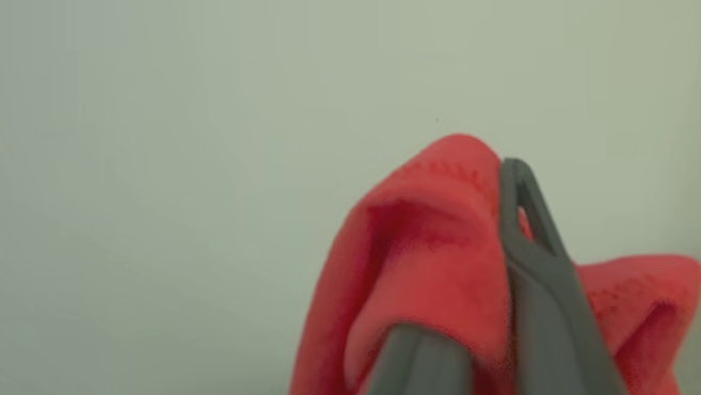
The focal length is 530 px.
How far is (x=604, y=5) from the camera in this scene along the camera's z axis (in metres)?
0.516

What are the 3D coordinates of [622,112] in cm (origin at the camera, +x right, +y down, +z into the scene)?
(32.9, -10.2, 58.8)

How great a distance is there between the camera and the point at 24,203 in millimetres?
514

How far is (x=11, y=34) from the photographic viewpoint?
0.446 meters

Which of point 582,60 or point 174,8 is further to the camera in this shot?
point 582,60

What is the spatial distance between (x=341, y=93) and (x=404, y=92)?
6.2 cm

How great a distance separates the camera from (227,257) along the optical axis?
0.582 m

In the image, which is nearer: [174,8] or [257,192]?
[174,8]

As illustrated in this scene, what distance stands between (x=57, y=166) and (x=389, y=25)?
0.308 m

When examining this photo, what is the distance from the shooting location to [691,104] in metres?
0.600

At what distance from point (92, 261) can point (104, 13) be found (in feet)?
0.756

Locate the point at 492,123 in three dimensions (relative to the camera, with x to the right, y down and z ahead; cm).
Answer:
(15.4, -8.1, 55.8)

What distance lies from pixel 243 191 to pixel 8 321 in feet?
0.791

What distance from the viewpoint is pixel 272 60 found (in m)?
0.488

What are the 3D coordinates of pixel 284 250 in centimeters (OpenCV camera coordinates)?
(-6.4, 5.4, 58.9)

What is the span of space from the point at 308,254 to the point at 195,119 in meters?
0.184

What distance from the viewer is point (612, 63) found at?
0.553 meters

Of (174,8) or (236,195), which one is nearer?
(174,8)

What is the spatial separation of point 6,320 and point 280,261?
0.245 meters

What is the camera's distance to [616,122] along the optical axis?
59.3cm

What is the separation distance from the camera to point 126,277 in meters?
0.569
